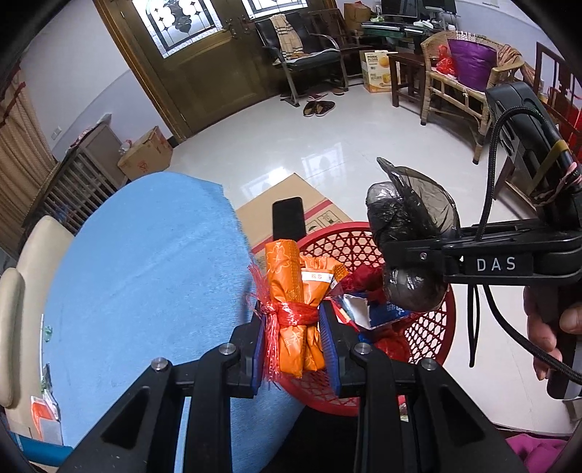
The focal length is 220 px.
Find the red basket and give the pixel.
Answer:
(429, 338)

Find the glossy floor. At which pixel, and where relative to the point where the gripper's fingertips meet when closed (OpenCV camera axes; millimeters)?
(312,163), offset (134, -559, 1157)

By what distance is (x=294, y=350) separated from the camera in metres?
0.088

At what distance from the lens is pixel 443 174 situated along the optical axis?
3.197ft

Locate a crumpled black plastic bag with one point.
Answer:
[410,214]

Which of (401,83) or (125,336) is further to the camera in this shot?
(401,83)

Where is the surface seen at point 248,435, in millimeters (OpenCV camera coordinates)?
(-43, 187, 165)

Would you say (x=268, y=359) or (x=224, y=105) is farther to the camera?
(x=224, y=105)

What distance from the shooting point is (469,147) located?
1019mm

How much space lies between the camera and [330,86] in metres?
1.920

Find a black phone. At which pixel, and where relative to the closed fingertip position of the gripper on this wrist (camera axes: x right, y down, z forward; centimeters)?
(289, 218), offset (-0.2, -10.6, 36.9)

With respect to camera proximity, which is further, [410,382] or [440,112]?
[440,112]

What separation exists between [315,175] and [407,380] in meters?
1.266

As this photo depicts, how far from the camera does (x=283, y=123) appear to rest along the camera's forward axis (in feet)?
5.483

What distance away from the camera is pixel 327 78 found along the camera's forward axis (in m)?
2.014

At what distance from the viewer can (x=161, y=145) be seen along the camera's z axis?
1838 millimetres

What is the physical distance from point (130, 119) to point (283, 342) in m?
2.719

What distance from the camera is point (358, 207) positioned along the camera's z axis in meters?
1.029

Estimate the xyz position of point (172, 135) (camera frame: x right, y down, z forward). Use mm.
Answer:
(-1326, -1287, 2028)

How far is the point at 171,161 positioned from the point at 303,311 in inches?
95.78

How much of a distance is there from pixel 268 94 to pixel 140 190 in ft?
7.629
